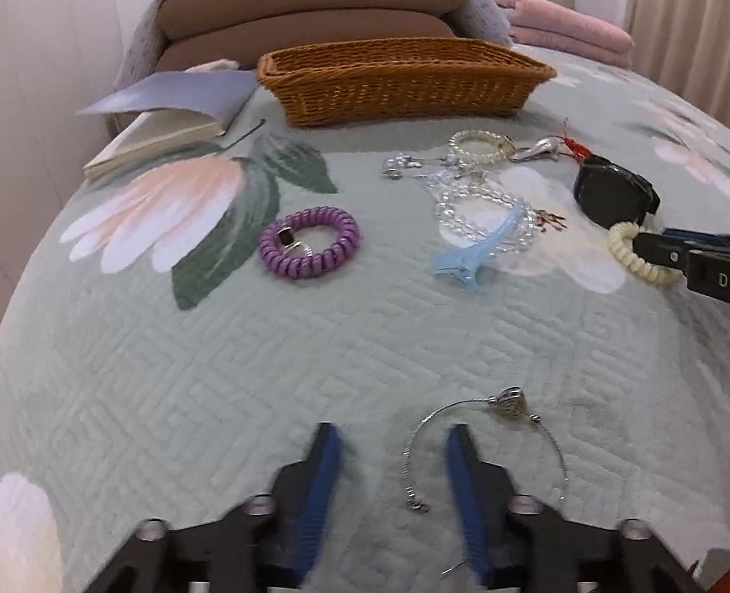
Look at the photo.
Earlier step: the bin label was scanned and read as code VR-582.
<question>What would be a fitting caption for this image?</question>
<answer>A robot gripper hovers over a thin silver bracelet on a floral bedspread scattered with accessories.</answer>
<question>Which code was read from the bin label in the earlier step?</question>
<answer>VR-582</answer>
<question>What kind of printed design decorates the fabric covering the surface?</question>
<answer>It has large pale pink and white flowers with dark green leaves.</answer>
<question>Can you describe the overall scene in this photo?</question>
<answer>A quilted, pale green floral cover is spread out with bracelets, a purple coiled band, a light blue clip and other small accessories lying on it. A brown woven basket and an open book sit toward the back, with folded or stacked soft items behind them. Dark gripper fingers reach in from the bottom edge, and part of another dark device shows at the right.</answer>
<question>how far away is the wicker basket seen at (x=404, y=81) from the camera in this shot
Measure in centimetres.</question>
<answer>28.7</answer>
